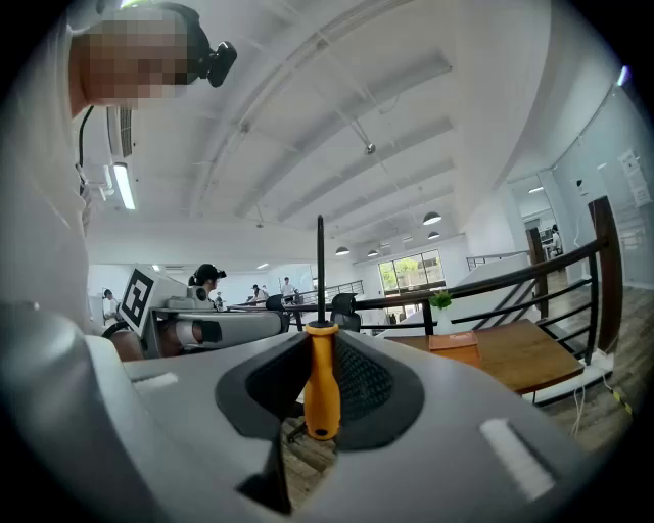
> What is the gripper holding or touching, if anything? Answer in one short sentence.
The gripper is holding a screwdriver with a yellow-orange handle.
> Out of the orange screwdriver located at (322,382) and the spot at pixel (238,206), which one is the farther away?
The spot at pixel (238,206).
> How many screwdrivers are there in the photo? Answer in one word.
One
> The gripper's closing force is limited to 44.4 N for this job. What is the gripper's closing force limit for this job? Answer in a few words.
44.4 N
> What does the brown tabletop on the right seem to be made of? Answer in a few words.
Wood
